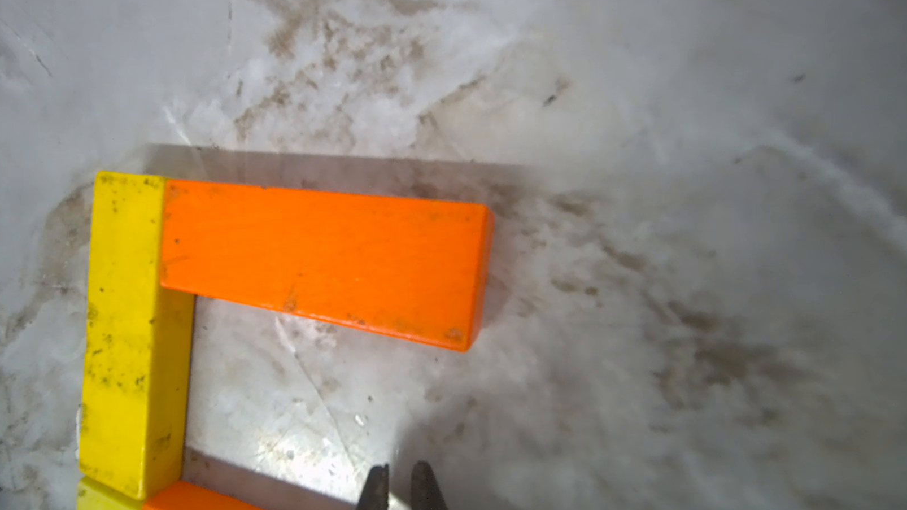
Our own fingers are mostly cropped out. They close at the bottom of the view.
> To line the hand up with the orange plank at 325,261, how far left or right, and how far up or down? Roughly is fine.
Left: 2 centimetres, up: 5 centimetres.
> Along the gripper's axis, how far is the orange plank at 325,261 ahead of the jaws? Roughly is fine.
2 centimetres.
